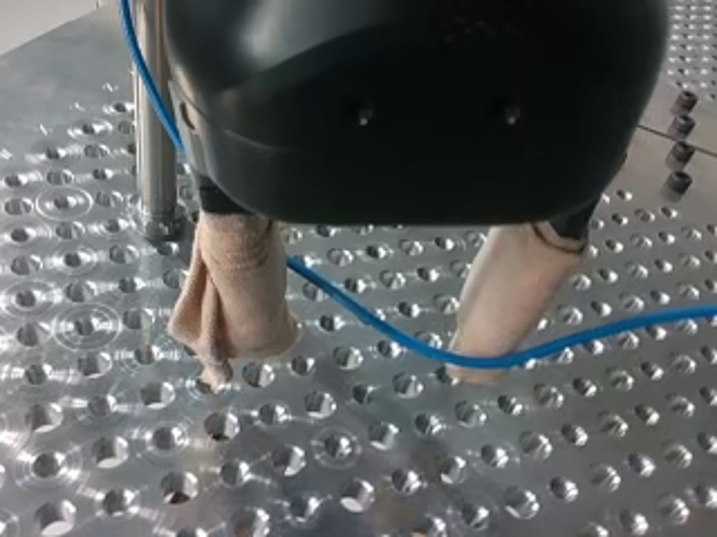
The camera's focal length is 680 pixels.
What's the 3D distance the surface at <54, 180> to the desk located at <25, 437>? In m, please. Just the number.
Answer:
0.106
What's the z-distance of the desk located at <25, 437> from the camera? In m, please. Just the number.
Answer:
0.168
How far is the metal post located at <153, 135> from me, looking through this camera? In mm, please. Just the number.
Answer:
205
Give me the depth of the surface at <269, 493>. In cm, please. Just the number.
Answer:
17.0
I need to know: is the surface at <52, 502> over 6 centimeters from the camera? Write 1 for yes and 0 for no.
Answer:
1
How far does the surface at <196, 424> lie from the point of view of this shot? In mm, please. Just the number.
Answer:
180
